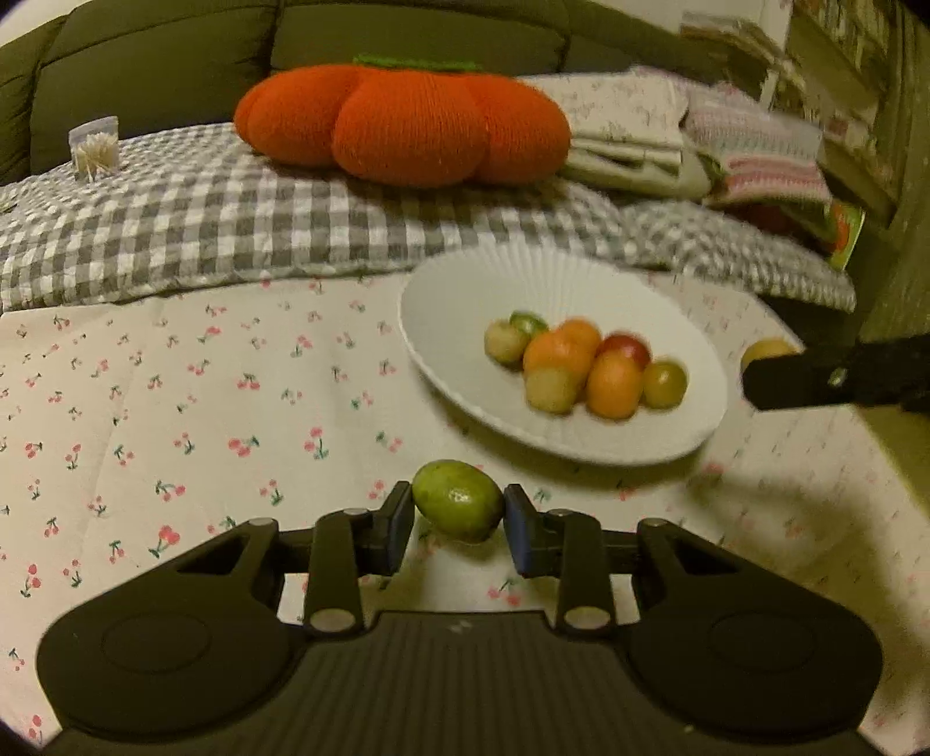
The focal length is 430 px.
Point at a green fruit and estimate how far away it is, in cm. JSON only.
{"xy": [453, 494], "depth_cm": 14.5}
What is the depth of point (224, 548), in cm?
8.2
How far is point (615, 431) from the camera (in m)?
0.223
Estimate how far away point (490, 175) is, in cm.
35.9
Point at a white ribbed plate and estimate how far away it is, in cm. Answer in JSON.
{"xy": [457, 292], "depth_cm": 28.8}
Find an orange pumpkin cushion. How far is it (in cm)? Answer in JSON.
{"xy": [424, 129], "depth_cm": 29.7}
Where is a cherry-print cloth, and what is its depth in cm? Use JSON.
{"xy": [156, 423], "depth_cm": 20.3}
